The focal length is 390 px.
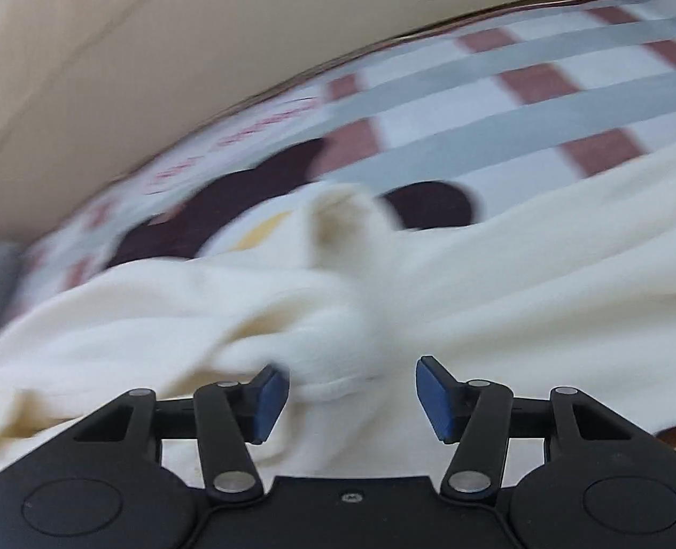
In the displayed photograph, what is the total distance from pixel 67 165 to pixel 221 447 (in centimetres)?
71.0

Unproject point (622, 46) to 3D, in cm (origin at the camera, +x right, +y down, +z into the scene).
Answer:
(31.7, -25.8, 30.1)

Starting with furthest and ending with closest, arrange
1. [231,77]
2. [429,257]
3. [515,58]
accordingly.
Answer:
[231,77] > [515,58] > [429,257]

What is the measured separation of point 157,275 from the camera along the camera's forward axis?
194mm

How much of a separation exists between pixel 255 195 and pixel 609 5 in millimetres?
555

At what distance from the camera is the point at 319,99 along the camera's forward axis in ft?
1.44

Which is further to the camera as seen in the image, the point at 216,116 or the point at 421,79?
the point at 216,116

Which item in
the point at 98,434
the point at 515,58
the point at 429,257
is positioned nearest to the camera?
the point at 98,434

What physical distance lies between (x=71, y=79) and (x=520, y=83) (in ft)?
2.01

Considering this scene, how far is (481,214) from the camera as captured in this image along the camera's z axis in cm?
25.3

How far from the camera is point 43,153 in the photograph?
52.9cm

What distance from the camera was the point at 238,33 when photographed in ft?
1.51

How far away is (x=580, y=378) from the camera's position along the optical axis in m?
0.14

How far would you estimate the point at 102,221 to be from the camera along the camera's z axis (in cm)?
50.8

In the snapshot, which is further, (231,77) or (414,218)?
(231,77)

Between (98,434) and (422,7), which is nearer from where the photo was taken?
(98,434)

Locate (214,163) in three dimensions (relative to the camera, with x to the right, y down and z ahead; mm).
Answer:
(-148, -132, 444)

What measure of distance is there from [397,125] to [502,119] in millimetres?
99

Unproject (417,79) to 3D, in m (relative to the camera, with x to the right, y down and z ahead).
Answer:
(0.086, -0.214, 0.390)

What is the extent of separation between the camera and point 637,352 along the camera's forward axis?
0.481 ft

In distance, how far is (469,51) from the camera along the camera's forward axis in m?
0.39

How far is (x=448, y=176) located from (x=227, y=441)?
0.872 feet

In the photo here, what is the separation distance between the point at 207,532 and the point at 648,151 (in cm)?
34.0
